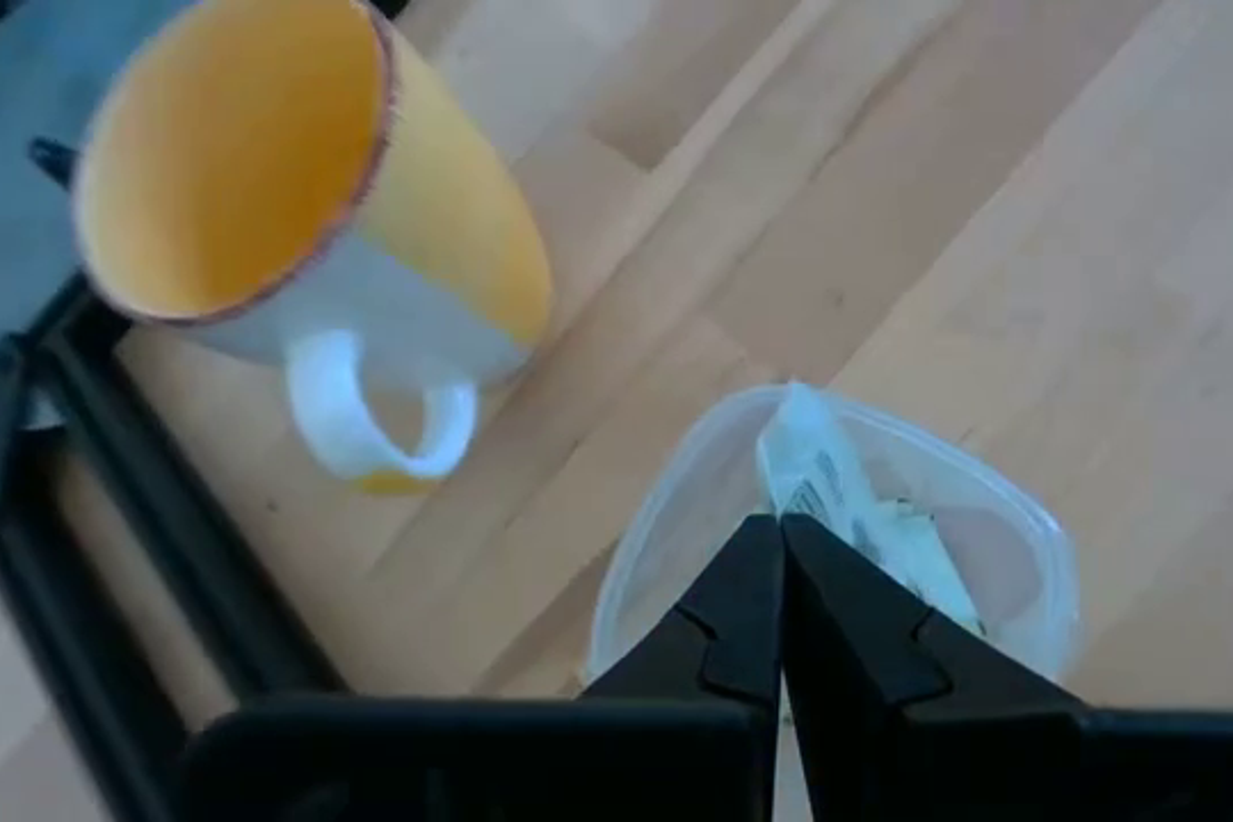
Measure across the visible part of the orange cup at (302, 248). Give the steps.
True size: about 7.9 cm
Edges: (224, 353), (436, 73)
Apparent size = sqrt((436 - 224)^2 + (353 - 73)^2) = 351 px
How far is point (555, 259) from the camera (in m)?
0.25
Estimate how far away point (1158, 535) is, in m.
0.18
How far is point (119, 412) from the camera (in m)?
0.27
